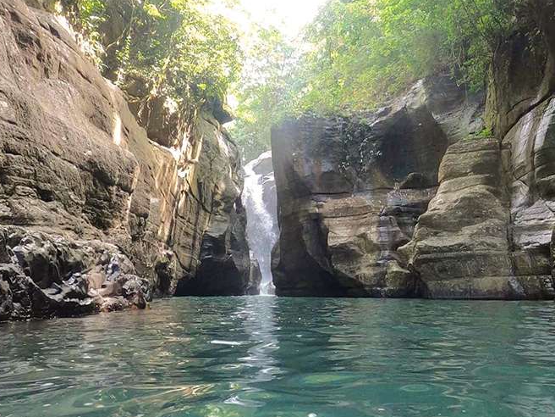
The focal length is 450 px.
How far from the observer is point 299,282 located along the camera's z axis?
19.6m

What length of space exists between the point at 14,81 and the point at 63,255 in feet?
10.4

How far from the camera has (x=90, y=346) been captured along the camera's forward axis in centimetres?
355

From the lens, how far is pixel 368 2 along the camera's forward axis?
60.7 ft

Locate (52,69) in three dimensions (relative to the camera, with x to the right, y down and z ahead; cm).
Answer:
(-442, -272, 863)

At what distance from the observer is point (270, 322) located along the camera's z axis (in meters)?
5.74

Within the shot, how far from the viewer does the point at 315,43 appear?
2360cm

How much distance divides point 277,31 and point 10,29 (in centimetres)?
1509

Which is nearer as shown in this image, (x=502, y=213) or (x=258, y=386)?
(x=258, y=386)

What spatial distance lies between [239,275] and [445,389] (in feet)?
70.6

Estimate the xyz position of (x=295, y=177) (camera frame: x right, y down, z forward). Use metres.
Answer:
(0.74, -1.28, 18.67)

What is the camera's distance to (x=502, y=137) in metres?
12.5

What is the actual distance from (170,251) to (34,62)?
31.8 feet

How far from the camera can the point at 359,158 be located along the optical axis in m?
18.4

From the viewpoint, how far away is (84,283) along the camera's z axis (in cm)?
664

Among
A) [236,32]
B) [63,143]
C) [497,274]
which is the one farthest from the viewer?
[236,32]

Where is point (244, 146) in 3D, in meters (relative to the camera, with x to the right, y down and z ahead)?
(-3.09, -5.72, 41.23)

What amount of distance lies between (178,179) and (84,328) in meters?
12.8

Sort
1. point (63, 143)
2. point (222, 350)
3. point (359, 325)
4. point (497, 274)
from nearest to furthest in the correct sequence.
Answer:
point (222, 350), point (359, 325), point (63, 143), point (497, 274)

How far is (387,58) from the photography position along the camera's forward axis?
701 inches

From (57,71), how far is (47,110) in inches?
67.1

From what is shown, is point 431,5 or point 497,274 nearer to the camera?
point 497,274

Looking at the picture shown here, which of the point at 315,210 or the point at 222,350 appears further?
the point at 315,210
